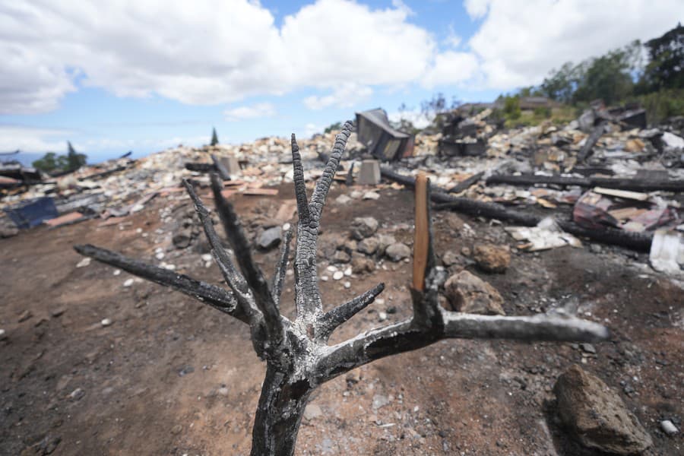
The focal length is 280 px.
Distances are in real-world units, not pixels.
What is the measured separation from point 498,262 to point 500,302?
0.78m

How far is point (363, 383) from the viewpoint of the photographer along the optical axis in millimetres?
2920

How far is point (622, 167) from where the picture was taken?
8883mm

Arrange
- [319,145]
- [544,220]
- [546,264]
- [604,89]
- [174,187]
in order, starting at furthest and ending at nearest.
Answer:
[604,89]
[319,145]
[174,187]
[544,220]
[546,264]

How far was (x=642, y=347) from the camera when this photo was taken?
10.1ft

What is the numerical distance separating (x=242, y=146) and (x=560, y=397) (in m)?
17.0

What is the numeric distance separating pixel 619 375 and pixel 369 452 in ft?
8.69

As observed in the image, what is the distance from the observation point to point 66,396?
10.0 feet

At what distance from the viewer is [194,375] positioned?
3191 mm

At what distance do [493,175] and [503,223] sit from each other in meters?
3.33

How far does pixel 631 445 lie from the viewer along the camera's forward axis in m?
2.11

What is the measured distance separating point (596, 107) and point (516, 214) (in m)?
14.3

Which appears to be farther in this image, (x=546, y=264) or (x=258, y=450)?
(x=546, y=264)

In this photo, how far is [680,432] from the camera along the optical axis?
2375mm

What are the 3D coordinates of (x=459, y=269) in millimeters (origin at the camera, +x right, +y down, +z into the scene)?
(1873, 661, 4520)

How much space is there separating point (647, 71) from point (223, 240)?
38.5m

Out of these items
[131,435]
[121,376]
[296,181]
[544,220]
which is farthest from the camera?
[544,220]

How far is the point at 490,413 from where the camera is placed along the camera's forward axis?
261 centimetres

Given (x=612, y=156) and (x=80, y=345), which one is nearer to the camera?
(x=80, y=345)

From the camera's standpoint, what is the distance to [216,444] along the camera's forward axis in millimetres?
2473

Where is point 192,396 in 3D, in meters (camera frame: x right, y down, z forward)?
(-1.55, 1.74, 2.93)

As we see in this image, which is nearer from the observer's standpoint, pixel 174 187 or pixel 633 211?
pixel 633 211

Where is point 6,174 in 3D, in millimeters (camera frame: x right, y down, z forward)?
(-13664, -2182, 11539)
